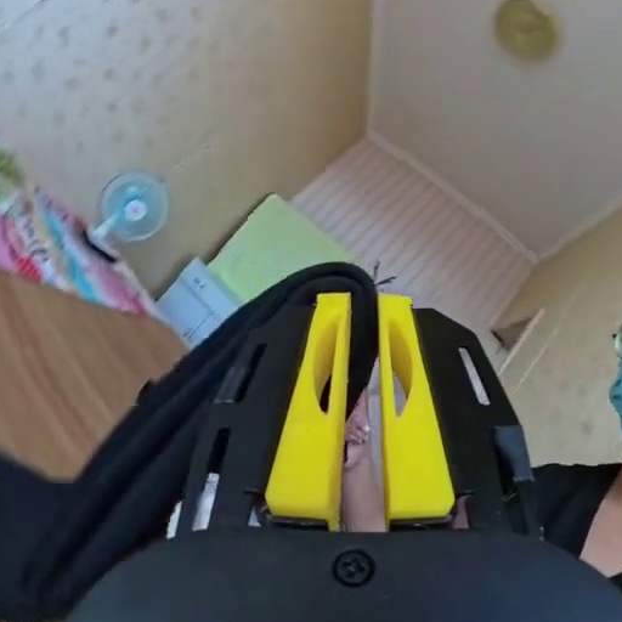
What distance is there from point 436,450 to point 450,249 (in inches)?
97.24

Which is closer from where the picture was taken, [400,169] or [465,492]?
[465,492]

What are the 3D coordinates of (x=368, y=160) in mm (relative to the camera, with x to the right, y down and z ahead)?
(422, -1165, 2486)

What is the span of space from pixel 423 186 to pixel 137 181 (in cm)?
200.5

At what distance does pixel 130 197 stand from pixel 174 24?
680 mm

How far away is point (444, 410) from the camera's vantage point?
0.077 m

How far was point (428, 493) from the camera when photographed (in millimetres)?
62

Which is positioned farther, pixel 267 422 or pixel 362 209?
pixel 362 209

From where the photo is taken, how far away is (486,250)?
2.276m

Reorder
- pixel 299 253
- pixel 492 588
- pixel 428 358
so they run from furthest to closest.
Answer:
pixel 299 253 → pixel 428 358 → pixel 492 588

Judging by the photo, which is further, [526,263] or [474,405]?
[526,263]

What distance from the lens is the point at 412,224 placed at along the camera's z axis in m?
2.355

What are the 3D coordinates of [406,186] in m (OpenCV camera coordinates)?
(0.704, -0.947, 2.426)

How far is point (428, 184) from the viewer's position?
2420mm

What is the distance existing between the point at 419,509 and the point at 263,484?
32mm

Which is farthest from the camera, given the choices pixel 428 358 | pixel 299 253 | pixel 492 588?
pixel 299 253

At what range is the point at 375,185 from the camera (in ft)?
8.004

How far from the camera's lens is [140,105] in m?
1.146

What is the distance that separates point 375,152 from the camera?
2496 millimetres

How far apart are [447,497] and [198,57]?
1615 millimetres

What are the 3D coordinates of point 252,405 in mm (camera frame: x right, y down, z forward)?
(-15, 23, 83)

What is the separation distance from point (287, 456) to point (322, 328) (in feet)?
0.139

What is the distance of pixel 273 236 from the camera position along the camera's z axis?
7.115 feet
